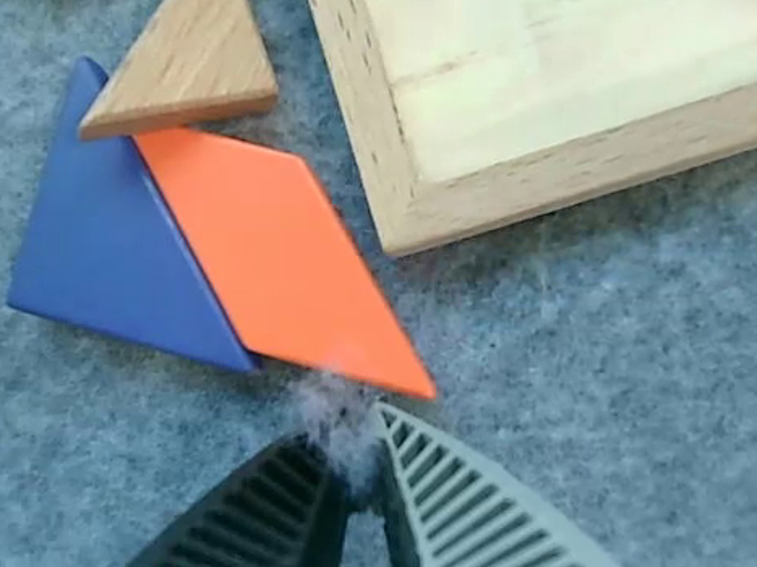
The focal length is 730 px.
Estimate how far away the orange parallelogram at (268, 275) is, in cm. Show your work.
True span ≈ 2.5 cm
Opposite edges: (220, 303), (345, 231)
Span in the image = √((345 - 220)² + (303 - 231)²) = 144 px
Distance = focal length · true span / span in the image = 730 · 2.5 / 144 = 12.7 cm
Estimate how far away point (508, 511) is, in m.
0.093
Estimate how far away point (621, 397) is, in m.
0.130
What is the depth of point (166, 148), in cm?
12.9
